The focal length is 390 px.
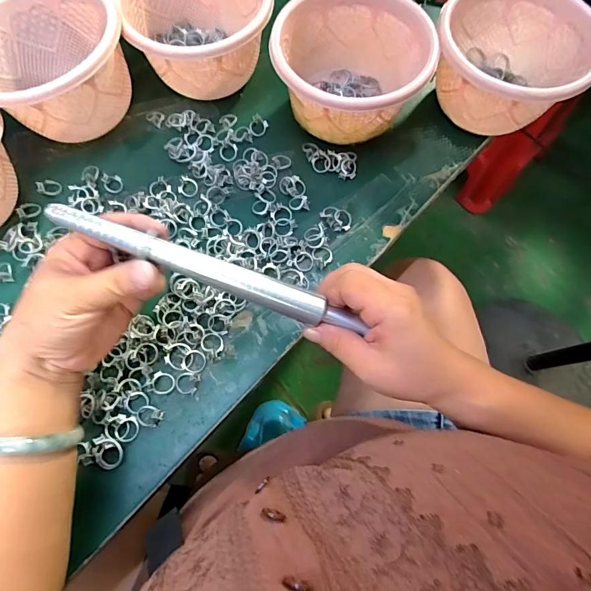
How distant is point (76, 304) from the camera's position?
236mm

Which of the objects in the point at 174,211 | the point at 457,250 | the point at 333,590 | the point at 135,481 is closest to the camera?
the point at 333,590

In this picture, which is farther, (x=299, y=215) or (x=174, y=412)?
(x=299, y=215)

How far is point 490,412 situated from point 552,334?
3.174ft

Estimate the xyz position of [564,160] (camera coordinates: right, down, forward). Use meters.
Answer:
(0.948, -0.480, 1.357)

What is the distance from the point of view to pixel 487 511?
0.19 m

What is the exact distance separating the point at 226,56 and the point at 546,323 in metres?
1.08

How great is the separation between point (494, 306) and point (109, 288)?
1.14m

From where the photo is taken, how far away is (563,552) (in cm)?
16.7

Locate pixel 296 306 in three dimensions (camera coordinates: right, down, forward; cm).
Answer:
(0.0, 0.7, 26.7)

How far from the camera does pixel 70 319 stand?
0.23 metres

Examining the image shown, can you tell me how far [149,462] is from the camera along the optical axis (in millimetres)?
321

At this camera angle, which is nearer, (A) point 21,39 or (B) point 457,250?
(A) point 21,39

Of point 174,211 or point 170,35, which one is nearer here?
point 174,211

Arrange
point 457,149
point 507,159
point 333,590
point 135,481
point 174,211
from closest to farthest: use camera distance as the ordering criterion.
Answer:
point 333,590 → point 135,481 → point 174,211 → point 457,149 → point 507,159

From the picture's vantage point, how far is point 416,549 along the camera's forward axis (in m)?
0.18

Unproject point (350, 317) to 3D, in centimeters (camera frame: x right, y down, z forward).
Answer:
(3.9, 1.5, 27.9)

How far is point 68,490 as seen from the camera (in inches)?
10.21

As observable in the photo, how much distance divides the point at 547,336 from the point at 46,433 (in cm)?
116.1

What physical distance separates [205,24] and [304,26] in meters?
0.14

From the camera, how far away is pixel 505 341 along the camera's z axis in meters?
1.10

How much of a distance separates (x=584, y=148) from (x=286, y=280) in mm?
1422

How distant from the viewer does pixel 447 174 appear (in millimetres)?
401
